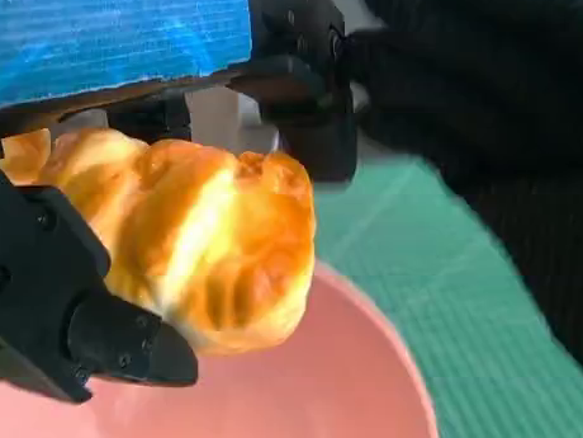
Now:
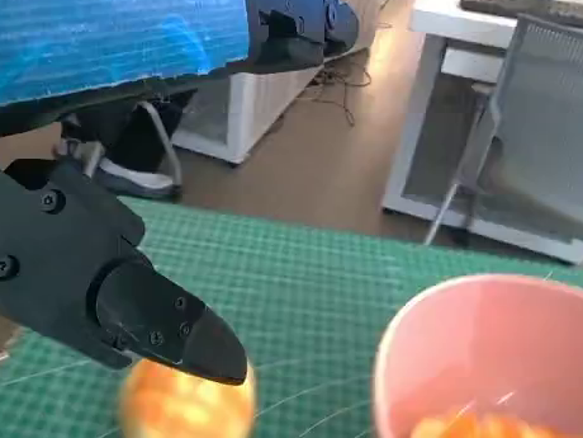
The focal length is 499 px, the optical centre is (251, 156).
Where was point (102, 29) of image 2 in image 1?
on the gripper
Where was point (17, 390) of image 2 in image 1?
out of view
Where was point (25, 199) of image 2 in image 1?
on the gripper
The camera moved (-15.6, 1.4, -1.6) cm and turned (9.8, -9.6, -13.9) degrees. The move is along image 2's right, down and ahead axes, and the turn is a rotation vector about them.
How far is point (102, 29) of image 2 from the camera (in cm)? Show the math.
Same point in image 1: it moves with the camera, so can't triangulate
Estimated depth: about 6.5 cm
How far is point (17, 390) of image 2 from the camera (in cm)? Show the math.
Same point in image 1: out of view, so can't triangulate
Estimated depth: about 29.6 cm
